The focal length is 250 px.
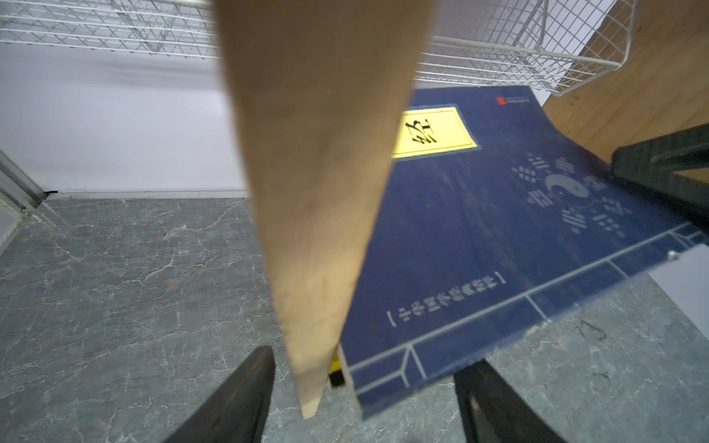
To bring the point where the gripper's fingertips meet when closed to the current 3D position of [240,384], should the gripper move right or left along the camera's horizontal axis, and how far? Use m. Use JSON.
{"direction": "left", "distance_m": 0.033}

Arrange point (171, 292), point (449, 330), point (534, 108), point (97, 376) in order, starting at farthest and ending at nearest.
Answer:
point (171, 292) > point (97, 376) > point (534, 108) > point (449, 330)

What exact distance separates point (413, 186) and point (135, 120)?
17.71 inches

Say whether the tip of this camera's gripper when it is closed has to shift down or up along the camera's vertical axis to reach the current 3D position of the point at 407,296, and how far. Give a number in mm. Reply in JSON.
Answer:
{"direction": "up", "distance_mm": 23}

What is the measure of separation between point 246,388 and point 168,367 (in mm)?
320

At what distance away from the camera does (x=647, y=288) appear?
0.489 m

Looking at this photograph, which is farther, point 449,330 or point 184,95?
point 184,95

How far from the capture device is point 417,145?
142mm

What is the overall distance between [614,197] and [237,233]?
0.445 meters

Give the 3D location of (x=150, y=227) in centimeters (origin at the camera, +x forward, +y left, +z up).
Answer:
(40.0, 33.5, -1.4)

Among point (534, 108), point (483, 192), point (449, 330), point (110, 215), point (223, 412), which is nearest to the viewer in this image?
point (223, 412)

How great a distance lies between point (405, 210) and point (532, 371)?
391 millimetres

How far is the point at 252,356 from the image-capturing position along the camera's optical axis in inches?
3.27

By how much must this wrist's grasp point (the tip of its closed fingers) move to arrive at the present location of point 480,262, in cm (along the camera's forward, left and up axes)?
(1.1, -5.2, 3.3)

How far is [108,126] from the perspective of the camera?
1.207 feet

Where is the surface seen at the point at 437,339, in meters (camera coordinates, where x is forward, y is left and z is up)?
(0.086, -0.027, -0.039)

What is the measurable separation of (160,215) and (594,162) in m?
0.545

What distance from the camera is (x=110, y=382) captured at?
27.9cm

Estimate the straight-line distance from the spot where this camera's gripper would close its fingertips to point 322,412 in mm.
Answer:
261

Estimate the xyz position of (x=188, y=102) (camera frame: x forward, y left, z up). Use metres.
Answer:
(0.366, 0.251, 0.159)

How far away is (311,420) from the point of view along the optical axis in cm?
28.7

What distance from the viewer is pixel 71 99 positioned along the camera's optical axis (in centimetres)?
33.6

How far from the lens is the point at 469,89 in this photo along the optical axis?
172 mm

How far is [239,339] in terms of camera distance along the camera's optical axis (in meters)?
0.324

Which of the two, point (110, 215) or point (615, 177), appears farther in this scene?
point (110, 215)

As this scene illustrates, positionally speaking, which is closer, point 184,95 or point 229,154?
point 184,95

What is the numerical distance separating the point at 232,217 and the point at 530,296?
1.459 feet
